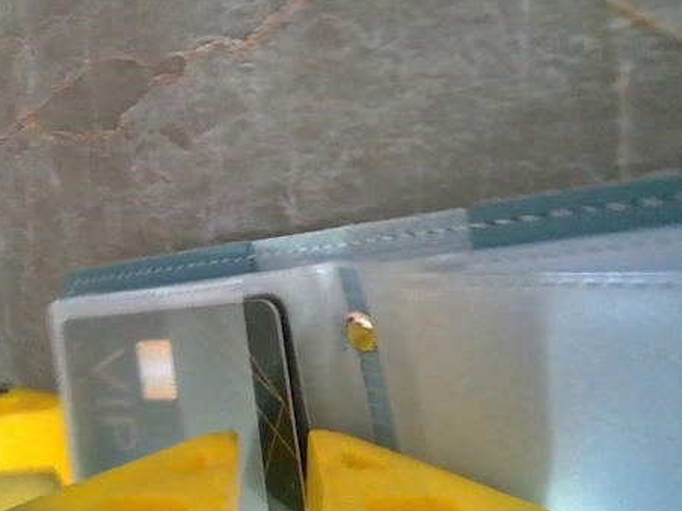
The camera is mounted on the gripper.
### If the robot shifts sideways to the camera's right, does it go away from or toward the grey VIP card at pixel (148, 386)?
away from

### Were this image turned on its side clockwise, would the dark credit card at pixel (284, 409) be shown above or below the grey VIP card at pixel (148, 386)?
below

